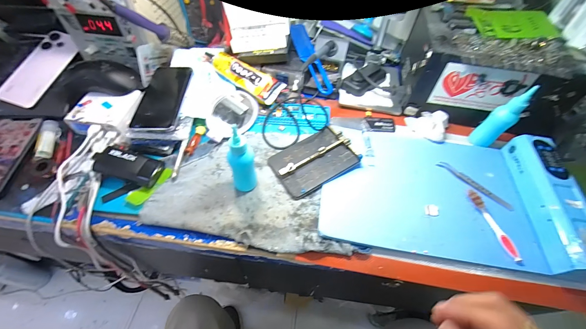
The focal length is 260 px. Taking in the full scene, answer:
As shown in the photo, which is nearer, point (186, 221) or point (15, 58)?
point (186, 221)

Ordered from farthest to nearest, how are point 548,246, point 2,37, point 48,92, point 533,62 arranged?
point 2,37 → point 48,92 → point 533,62 → point 548,246

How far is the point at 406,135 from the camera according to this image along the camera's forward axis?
46.2cm

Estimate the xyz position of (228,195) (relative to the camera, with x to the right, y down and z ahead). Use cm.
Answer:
(-9.6, 4.7, 38.1)

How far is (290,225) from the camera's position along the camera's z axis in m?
0.355

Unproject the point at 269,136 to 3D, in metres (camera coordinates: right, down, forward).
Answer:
(-0.042, -0.050, 0.453)

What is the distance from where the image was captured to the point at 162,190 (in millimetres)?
382

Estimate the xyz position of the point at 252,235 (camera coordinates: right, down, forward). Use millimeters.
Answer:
(-55, 97, 347)

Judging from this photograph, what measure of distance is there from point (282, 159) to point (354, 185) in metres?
0.123

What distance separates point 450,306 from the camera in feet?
0.667

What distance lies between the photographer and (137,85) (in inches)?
18.57

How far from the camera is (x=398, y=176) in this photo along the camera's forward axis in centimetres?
40.3

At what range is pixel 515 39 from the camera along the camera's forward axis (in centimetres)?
40.9

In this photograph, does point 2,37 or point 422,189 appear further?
point 2,37

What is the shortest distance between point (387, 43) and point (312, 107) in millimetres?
297

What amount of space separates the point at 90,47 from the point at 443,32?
62.7 cm

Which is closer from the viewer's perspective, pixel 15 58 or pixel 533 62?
pixel 533 62

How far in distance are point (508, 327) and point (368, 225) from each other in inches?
7.42

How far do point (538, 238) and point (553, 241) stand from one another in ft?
0.062

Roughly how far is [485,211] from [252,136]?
0.376 meters

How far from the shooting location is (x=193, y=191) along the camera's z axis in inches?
15.06

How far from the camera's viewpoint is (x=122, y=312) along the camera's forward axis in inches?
38.26

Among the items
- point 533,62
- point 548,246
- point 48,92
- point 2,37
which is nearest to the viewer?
point 548,246
